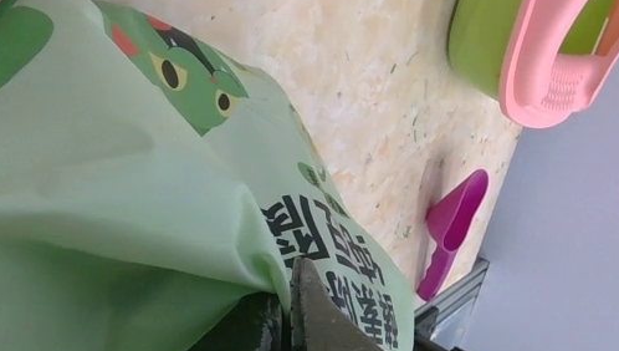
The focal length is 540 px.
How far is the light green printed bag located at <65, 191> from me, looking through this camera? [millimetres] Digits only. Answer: 102
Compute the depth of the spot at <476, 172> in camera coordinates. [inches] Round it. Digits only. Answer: 24
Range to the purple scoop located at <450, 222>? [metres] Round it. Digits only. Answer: 0.63
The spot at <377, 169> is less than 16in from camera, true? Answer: No.
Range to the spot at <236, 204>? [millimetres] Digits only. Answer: 117
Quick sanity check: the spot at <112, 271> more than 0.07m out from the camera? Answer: Yes.
